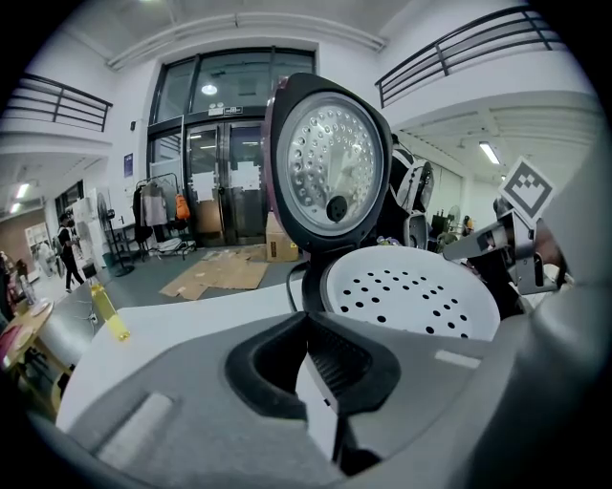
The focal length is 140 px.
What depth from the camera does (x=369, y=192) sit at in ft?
0.876

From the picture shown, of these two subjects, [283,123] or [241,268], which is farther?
[241,268]

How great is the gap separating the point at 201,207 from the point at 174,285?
1.585 metres

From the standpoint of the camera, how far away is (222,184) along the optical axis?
2358mm

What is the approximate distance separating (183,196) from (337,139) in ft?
10.272

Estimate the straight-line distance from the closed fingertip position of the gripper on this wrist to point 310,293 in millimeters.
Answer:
60

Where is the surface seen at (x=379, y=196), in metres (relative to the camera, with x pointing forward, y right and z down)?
(0.273, 0.157, -0.097)

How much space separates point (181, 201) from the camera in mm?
1918

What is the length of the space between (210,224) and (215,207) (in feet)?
1.176

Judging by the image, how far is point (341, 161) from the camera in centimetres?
21.1

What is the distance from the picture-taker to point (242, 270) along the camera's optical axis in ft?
6.208

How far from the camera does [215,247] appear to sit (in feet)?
8.601

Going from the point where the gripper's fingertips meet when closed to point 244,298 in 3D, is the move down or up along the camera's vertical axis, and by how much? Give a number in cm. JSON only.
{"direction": "down", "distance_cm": 10.4}

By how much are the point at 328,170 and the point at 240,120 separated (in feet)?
9.949

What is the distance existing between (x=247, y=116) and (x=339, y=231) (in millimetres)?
3030

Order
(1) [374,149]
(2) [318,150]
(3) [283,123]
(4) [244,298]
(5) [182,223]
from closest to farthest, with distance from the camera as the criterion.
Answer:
(3) [283,123] → (2) [318,150] → (1) [374,149] → (4) [244,298] → (5) [182,223]

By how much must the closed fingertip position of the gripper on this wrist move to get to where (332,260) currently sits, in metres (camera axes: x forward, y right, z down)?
(0.128, 0.040, -0.023)

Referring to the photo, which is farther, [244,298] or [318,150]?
[244,298]

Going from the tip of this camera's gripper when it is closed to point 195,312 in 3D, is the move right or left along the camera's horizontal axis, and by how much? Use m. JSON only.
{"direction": "left", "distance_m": 0.291}

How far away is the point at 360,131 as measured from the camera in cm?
20.3

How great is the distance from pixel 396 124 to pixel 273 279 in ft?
10.410

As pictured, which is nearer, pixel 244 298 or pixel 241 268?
pixel 244 298

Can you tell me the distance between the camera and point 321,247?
0.230 m

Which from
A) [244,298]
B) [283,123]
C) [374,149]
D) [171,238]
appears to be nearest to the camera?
[283,123]

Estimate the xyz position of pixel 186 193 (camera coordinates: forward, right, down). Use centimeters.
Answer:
(222.5, -222.2, -93.9)

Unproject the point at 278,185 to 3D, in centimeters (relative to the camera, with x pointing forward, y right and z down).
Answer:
(16.6, -3.0, -6.9)

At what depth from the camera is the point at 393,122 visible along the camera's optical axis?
6.024 feet
